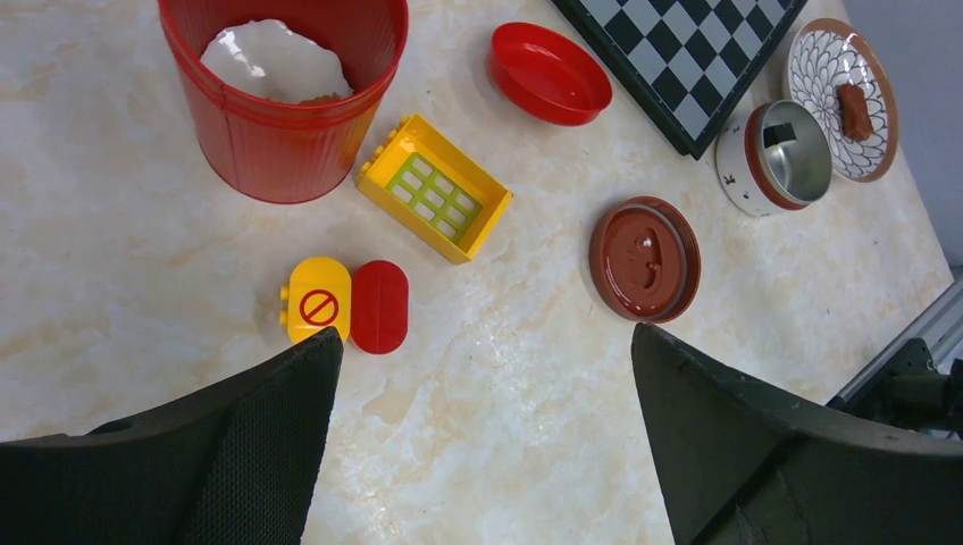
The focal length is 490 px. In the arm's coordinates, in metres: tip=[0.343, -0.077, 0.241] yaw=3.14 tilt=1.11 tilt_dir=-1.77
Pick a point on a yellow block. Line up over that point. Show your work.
Yellow block: pixel (316, 294)
Spot straight below the gripper: (373, 357)
Offset right in the image ~ -0.043 m
Offset up in the image ~ 0.038 m
Image right, in the arm's axes = (cos(yaw), sin(yaw)) = (cos(3.14), sin(3.14)) = (-1.000, 0.002)
Image up, in the arm's axes = (-sin(yaw), cos(yaw)) = (-0.002, -1.000)
Move = offset right * image right + offset up * image up = -0.043 * (-1.000, 0.002) + 0.038 * (-0.002, -1.000) = (0.043, -0.038) m
Target = tip + move = (0.343, -0.077) + (0.043, -0.038) = (0.386, -0.115) m
Length of the move = sqrt(0.043**2 + (-0.038)**2) = 0.057 m
Lined up before moving (within 0.02 m)? 0.057 >= 0.02, so no
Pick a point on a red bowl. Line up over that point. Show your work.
Red bowl: pixel (550, 76)
Spot straight below the gripper: (373, 357)
Offset right in the image ~ 0.141 m
Offset up in the image ~ 0.249 m
Image right, in the arm's axes = (cos(yaw), sin(yaw)) = (cos(3.14), sin(3.14)) = (-1.000, 0.002)
Image up, in the arm's axes = (-sin(yaw), cos(yaw)) = (-0.002, -1.000)
Move = offset right * image right + offset up * image up = 0.141 * (-1.000, 0.002) + 0.249 * (-0.002, -1.000) = (-0.141, -0.249) m
Target = tip + move = (0.343, -0.077) + (-0.141, -0.249) = (0.202, -0.326) m
Length of the move = sqrt((-0.141)**2 + (-0.249)**2) = 0.286 m
Lined up before moving (within 0.02 m)? 0.286 >= 0.02, so no
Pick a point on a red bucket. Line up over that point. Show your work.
Red bucket: pixel (278, 148)
Spot straight below the gripper: (373, 357)
Offset right in the image ~ -0.069 m
Offset up in the image ~ 0.098 m
Image right, in the arm's axes = (cos(yaw), sin(yaw)) = (cos(3.14), sin(3.14)) = (-1.000, 0.002)
Image up, in the arm's axes = (-sin(yaw), cos(yaw)) = (-0.002, -1.000)
Move = offset right * image right + offset up * image up = -0.069 * (-1.000, 0.002) + 0.098 * (-0.002, -1.000) = (0.069, -0.098) m
Target = tip + move = (0.343, -0.077) + (0.069, -0.098) = (0.412, -0.175) m
Length of the move = sqrt(0.069**2 + (-0.098)**2) = 0.120 m
Lined up before moving (within 0.02 m)? 0.120 >= 0.02, so no
